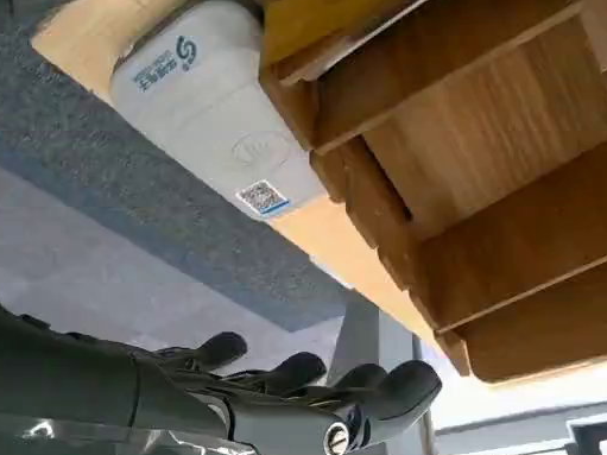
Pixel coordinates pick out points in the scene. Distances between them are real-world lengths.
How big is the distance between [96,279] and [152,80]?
1.726 m

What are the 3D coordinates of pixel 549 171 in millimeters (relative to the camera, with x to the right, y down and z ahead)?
(115, -26, 242)

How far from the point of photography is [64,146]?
1.321 metres

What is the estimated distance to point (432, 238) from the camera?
0.883ft

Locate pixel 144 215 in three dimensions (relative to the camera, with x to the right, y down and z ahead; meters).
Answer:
(-0.477, -0.035, 1.535)

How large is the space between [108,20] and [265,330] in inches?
77.65

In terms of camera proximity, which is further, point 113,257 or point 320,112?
point 113,257

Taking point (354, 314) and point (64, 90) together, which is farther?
point (354, 314)

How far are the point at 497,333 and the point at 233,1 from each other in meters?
0.197

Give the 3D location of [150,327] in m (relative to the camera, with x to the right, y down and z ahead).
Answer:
(-0.634, 0.413, 2.100)

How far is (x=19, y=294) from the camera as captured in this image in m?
1.891

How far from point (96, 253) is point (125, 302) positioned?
31.9cm

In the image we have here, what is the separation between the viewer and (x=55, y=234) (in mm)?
1612

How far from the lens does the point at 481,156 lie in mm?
243

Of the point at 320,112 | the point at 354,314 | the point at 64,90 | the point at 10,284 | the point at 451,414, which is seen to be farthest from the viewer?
the point at 451,414

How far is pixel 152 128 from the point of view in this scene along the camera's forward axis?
266 millimetres

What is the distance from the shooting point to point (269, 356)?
7.722 feet

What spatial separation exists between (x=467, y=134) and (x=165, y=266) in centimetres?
162.4

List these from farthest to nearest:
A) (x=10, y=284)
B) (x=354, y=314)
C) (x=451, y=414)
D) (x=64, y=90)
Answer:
(x=451, y=414), (x=10, y=284), (x=354, y=314), (x=64, y=90)

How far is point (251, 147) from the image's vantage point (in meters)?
0.276

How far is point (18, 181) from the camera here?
142.1 centimetres

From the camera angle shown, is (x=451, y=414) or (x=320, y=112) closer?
(x=320, y=112)
